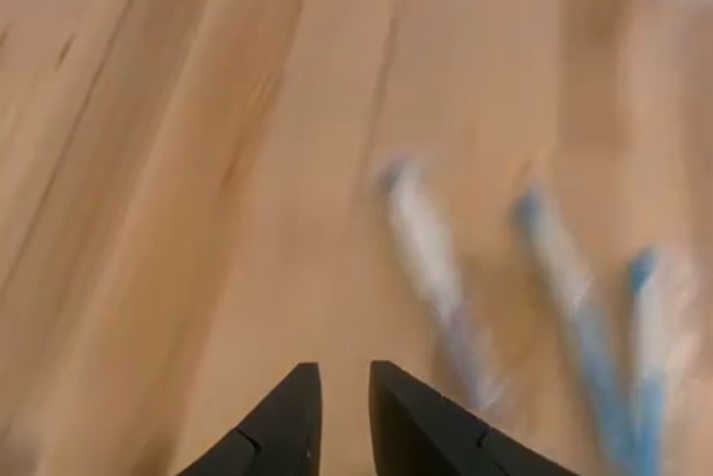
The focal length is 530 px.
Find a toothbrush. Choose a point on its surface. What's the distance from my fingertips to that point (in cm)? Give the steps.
Where the fingertips would meet: pixel (350, 382), depth ≈ 11.0 cm
Toothbrush: pixel (549, 238), depth ≈ 23.0 cm
Ahead = object depth - fingertip depth = 23.0 - 11.0 = 12.0 cm
Right of the fingertips ≈ 9.8 cm
Down from the fingertips ≈ -4.2 cm
Total distance = √(ahead² + right² + down²) = √(12.0² + 9.8² + (-4.2)²) = 16.1 cm
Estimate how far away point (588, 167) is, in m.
0.26
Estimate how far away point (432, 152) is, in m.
0.24
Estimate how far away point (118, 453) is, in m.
0.18
